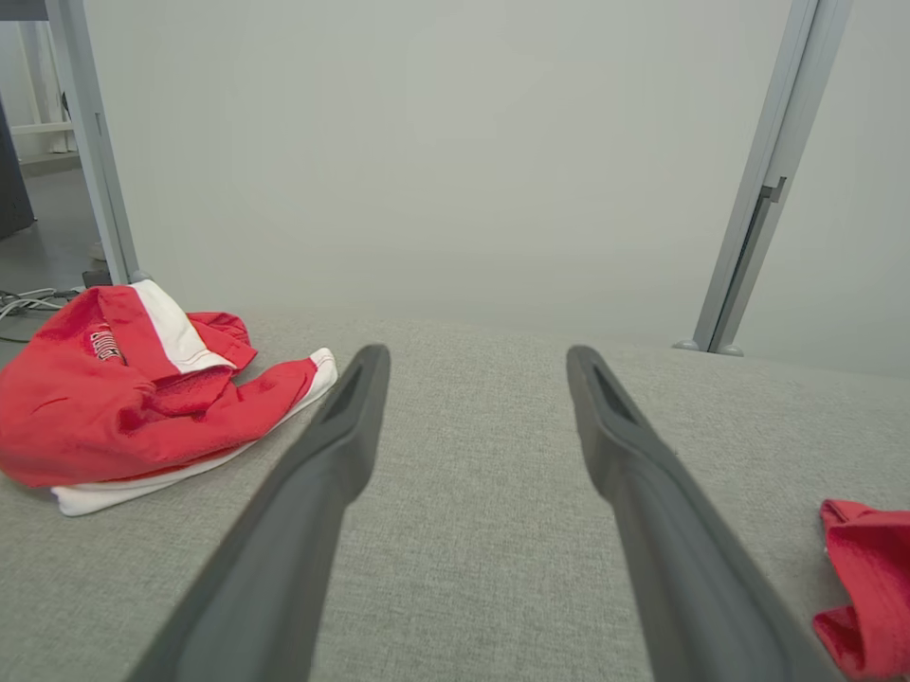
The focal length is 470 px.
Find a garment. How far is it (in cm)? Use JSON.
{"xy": [119, 413], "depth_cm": 23.2}
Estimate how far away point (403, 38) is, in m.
0.615
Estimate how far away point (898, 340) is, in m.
0.702
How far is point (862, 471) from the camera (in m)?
0.291
